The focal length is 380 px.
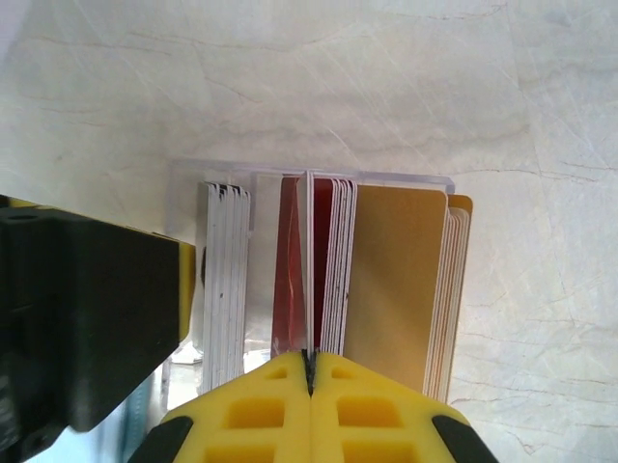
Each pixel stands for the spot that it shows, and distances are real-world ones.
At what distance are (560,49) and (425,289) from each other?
0.15 metres

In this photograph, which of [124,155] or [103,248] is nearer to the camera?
[103,248]

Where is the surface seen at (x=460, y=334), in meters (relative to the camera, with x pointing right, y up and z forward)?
(0.084, -0.055, 0.204)

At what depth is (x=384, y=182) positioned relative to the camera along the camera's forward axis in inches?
7.53

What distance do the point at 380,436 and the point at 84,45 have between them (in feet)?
0.67

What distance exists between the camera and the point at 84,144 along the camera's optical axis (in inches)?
7.18

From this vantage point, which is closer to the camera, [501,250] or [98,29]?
[98,29]

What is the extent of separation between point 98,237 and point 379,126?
139mm

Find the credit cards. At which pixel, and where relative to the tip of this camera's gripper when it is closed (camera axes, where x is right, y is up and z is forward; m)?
(391, 270), offset (0.028, 0.023, 0.034)

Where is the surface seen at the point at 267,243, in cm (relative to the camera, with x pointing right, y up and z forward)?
(-1.8, -0.5, 19.3)

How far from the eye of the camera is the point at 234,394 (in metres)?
0.07

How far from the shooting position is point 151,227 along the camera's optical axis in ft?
0.62

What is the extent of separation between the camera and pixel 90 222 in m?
0.09

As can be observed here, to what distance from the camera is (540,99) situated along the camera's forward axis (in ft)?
0.62

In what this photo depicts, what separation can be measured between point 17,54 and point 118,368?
0.16 meters

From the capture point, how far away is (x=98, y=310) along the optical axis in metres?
0.10

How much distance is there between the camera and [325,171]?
18.9 centimetres

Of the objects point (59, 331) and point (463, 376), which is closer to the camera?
point (59, 331)
